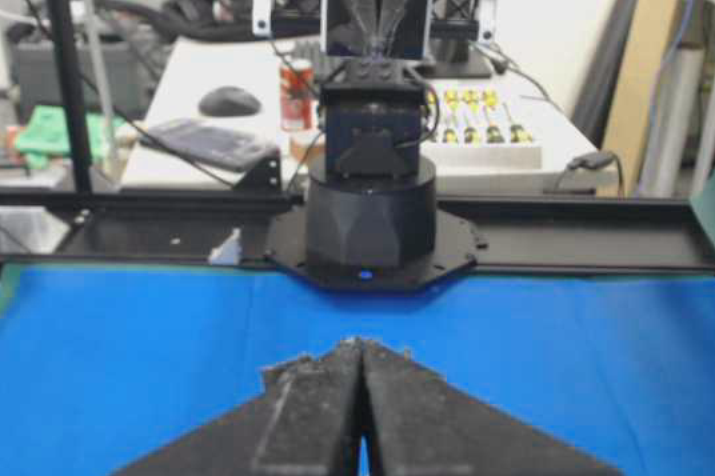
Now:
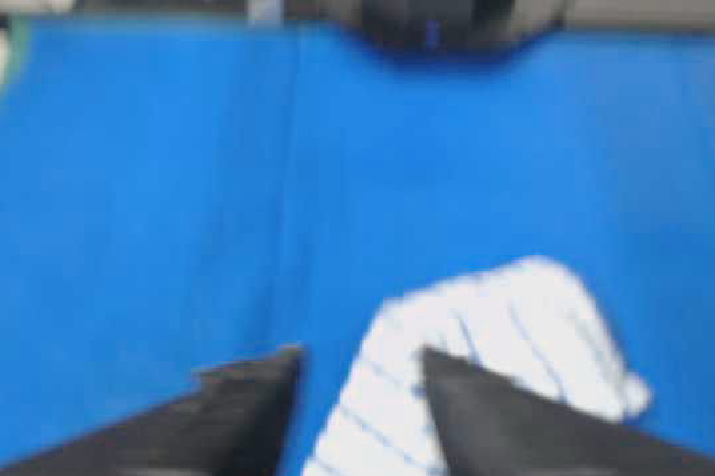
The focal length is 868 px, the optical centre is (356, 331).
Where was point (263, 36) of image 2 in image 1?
[222, 276]
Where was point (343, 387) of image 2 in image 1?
out of view
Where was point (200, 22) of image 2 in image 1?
[168, 264]
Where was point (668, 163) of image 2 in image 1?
[564, 372]
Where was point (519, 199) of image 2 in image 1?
hidden
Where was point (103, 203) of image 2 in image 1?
[76, 403]
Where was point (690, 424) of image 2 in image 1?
out of view
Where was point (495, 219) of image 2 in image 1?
hidden
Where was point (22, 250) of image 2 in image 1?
[1, 441]
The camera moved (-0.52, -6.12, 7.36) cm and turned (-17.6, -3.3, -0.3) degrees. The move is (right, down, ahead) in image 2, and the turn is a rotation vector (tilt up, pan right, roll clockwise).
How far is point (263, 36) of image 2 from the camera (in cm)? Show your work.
Match in image 1: (222, 276)
Lens distortion: small
Without the rotation = (222, 276) rotated by (17.6, 3.3, 0.3) degrees = (267, -5)
Disparity in y = -5 - 36 = -41 px
Pixels from centre = -5 - 331 = -336 px
Depth = (focal length * move down - pixels from centre * move ahead) / disparity = (868 * (-6.12) - (-336) * 7.36) / (-41) = (-5312.16 - (-2472.96)) / (-41) = -2839.2 / (-41) = 69.2 cm
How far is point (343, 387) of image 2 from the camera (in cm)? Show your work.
Match in image 1: out of view, so can't triangulate
Depth ~ 45.1 cm
